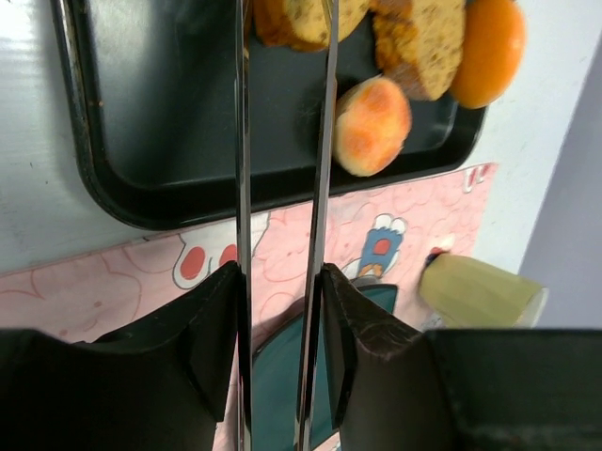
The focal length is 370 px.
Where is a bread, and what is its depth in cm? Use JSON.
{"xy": [372, 124], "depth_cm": 23.6}
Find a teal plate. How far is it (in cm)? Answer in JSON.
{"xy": [277, 357], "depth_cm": 27.7}
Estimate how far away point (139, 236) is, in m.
0.200
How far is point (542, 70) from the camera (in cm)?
44.9
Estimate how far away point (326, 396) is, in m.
0.359
